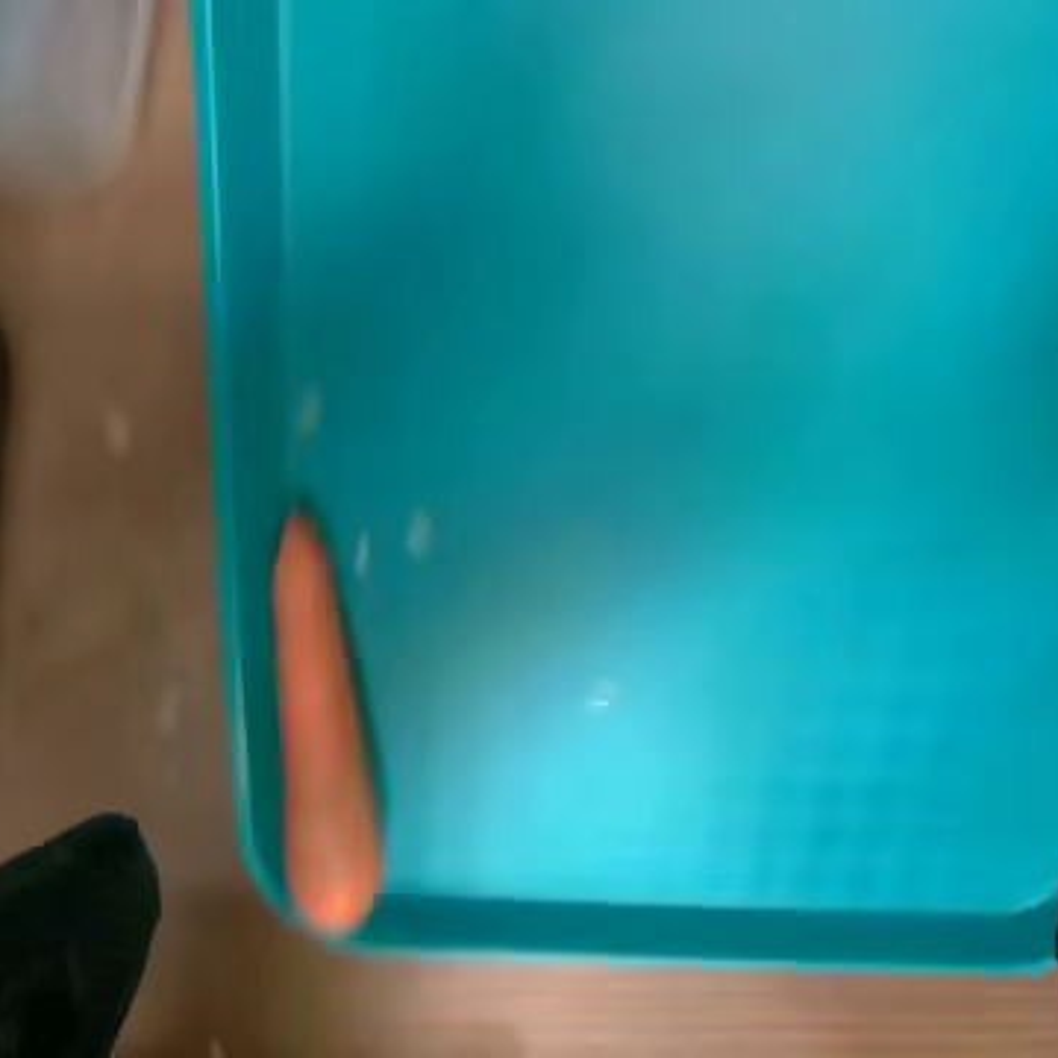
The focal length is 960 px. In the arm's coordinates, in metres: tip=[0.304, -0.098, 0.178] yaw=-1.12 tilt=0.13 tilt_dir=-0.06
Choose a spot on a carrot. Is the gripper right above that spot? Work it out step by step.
Carrot: at (336, 862)
Where the gripper would land: (570, 430)
Gap right in the picture ≈ -0.070 m
Gap up in the picture ≈ -0.125 m
Picture right, in the arm's axes = (cos(yaw), sin(yaw)) = (cos(-1.12), sin(-1.12)) = (0.436, -0.900)
Picture up, in the arm's axes = (-sin(yaw), cos(yaw)) = (0.900, 0.436)
Move = gap right · picture right + gap up · picture up = -0.070 · (0.436, -0.900) + (-0.125) · (0.900, 0.436) = (-0.143, 0.009) m
Target = tip + move = (0.304, -0.098) + (-0.143, 0.009) = (0.161, -0.089) m
Distance to move = √((-0.143)² + 0.009²) = 0.143 m
Lined up (within 0.02 m)? 0.143 ≥ 0.02, so no
